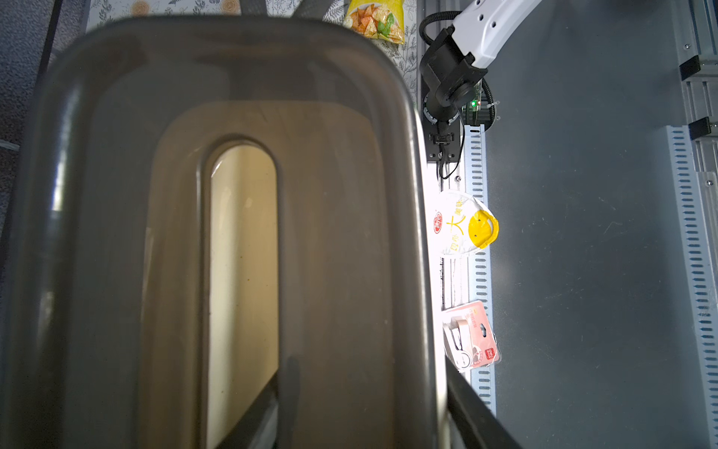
What's the range from the camera to the spot at (557, 165)?
Close to 46.7cm.
Let me know the depth of the spot at (478, 357).
The camera is 41.7cm from the spot at (478, 357).
Taking 3.2cm as the threshold, is the spot at (144, 127) beyond it from the camera?
Yes.
Distance, the spot at (487, 289) to the spot at (144, 127)?
They're about 48.3cm apart.
